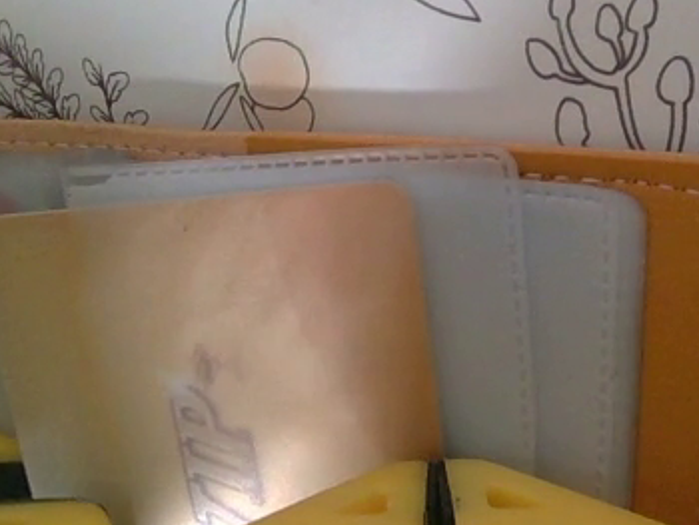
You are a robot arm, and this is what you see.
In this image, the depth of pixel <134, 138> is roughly 9.9 cm.
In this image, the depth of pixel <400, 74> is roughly 8.7 cm.
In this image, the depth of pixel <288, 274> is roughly 9.2 cm.
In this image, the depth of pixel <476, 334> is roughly 8.7 cm.
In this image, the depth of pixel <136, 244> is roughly 9.8 cm.
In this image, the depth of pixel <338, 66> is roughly 8.9 cm.
